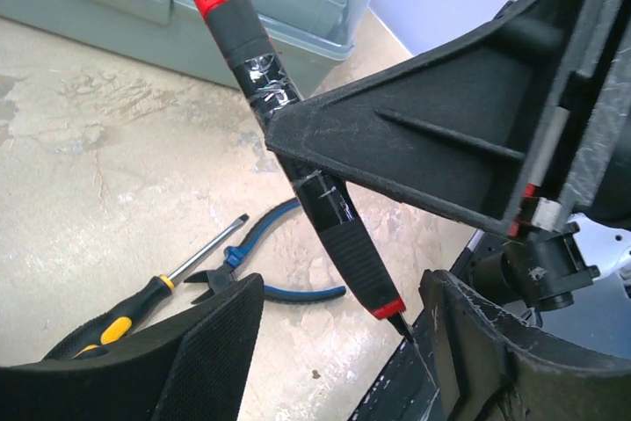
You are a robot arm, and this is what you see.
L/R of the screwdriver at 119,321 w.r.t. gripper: left
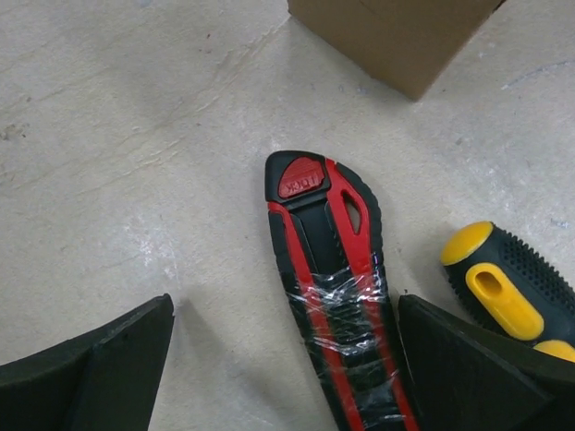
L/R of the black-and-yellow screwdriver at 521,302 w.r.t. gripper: right
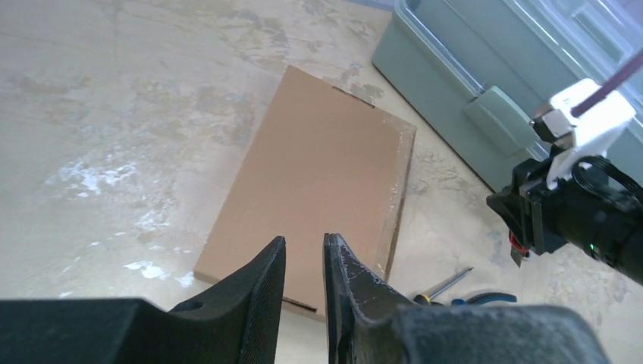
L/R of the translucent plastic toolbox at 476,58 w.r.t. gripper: right
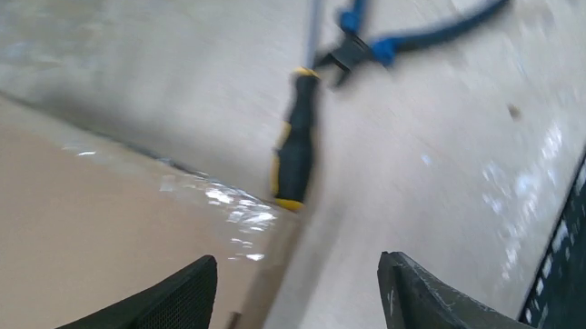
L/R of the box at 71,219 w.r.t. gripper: left
